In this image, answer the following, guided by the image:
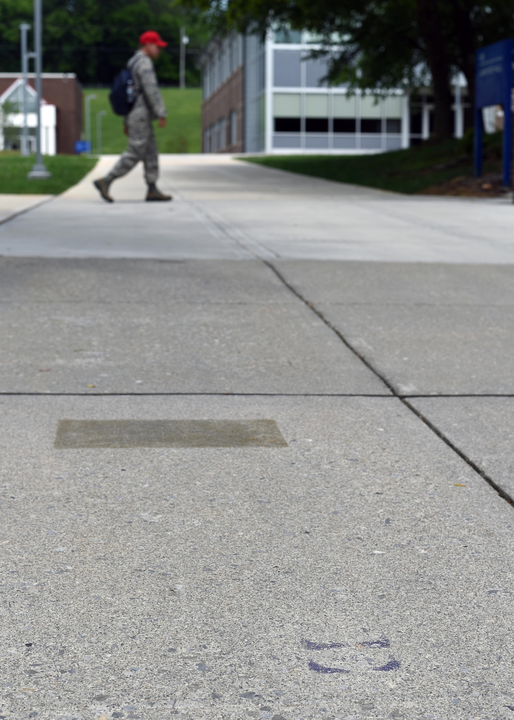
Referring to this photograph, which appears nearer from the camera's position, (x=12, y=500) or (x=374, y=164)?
(x=12, y=500)

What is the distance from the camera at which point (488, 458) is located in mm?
3922

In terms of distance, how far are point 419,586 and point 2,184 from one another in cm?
1852

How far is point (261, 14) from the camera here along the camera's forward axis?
2745 centimetres

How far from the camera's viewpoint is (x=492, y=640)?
248 centimetres

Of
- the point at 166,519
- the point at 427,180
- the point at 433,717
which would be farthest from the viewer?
the point at 427,180

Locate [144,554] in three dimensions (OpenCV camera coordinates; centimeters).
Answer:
(-33, 56, 297)

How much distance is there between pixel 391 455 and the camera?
3.97 m

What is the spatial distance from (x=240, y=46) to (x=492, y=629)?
63.2 m

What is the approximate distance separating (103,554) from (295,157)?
1683 inches

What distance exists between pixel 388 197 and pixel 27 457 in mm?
15088

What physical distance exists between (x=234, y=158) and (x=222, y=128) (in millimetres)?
30249

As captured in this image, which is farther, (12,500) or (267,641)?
(12,500)

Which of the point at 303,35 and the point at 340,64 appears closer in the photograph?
the point at 340,64

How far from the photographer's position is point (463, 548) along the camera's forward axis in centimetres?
306

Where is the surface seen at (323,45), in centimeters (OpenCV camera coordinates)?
(213, -1005, 3284)

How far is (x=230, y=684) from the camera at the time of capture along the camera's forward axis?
2270 mm

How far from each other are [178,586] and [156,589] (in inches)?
2.5

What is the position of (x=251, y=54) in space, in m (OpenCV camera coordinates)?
(-0.35, -17.84, 60.06)

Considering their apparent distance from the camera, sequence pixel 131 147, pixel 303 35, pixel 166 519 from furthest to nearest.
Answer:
pixel 303 35
pixel 131 147
pixel 166 519

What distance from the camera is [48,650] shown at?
2396mm

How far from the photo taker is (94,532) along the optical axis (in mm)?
3139

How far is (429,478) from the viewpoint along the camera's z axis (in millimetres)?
3703
